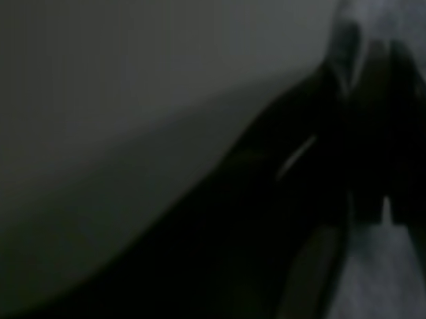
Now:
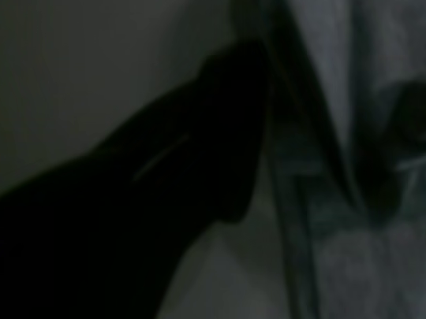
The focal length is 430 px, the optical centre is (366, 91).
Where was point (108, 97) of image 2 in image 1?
out of view
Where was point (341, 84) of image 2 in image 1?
out of view
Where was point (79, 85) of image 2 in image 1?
out of view
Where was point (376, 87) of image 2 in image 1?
out of view
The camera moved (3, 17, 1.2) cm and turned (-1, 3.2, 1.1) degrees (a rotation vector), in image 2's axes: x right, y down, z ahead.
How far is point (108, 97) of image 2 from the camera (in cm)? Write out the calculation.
Same point in image 1: out of view, so can't triangulate
Depth: about 12.9 cm
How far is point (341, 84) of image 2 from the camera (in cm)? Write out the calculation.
Same point in image 1: out of view, so can't triangulate
Depth: about 12.6 cm
